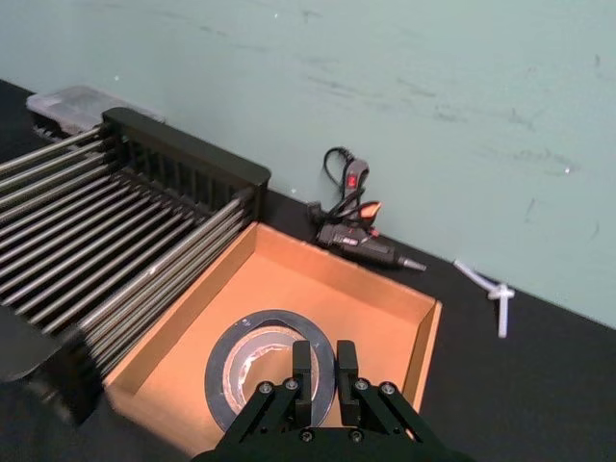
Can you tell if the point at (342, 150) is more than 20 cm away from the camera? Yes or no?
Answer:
Yes
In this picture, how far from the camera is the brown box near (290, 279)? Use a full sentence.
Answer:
The camera sees the brown box near (290, 279) at a depth of 39.6 cm.
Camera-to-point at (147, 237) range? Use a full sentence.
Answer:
The point at (147, 237) lies at roughly 39.0 cm from the camera.
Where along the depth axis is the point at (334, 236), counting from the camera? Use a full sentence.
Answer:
Along the camera's viewing axis, the point at (334, 236) is 42.1 cm out.
